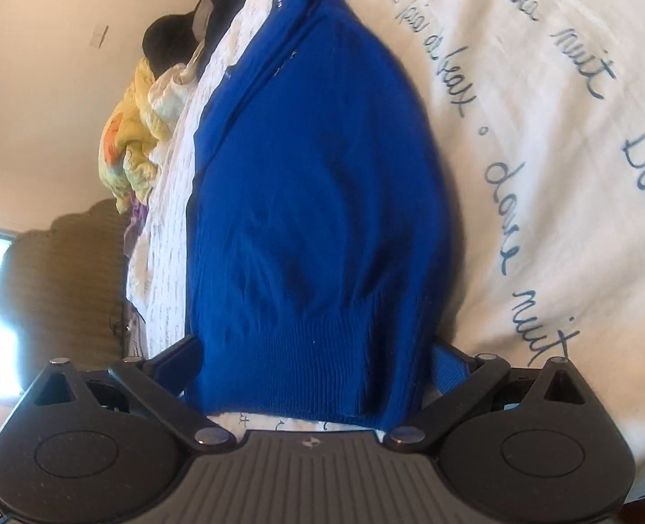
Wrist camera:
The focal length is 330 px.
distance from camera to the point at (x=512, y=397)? About 80 millimeters.
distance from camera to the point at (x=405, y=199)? About 163 millimeters.
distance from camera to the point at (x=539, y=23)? About 101 millimeters.
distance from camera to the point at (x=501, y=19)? About 118 millimeters.
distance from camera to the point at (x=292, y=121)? About 278 millimeters.
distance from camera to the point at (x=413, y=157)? About 163 millimeters.
